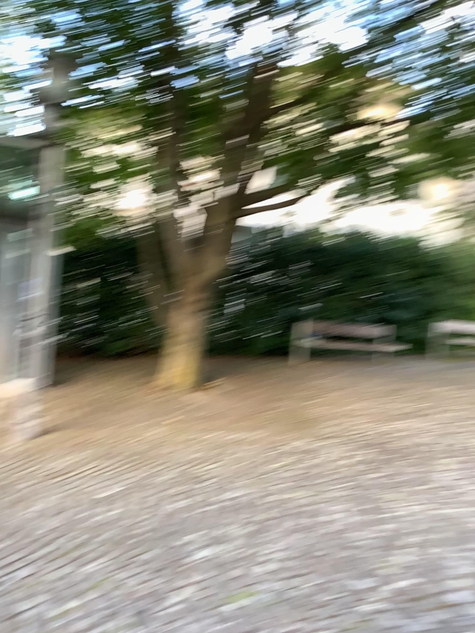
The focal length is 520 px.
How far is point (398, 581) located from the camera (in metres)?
2.34

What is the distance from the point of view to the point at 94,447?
172 inches

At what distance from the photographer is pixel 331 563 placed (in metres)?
2.49

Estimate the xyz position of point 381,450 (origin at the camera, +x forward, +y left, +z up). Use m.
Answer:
(4.37, -1.20, -1.17)

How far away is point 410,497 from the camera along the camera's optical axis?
3.34 meters

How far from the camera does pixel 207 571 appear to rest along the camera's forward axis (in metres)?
2.42

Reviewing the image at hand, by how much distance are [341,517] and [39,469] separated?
7.26 ft

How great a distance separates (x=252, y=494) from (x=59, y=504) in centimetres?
120

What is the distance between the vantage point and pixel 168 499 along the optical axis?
3.29 m

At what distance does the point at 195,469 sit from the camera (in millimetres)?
3885

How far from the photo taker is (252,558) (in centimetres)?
254

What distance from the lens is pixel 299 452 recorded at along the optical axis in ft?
14.2

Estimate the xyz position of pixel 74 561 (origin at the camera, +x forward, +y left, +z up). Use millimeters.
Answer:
(2494, 771, -1197)

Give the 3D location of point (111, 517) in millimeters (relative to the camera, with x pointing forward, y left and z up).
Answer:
(3014, 719, -1191)
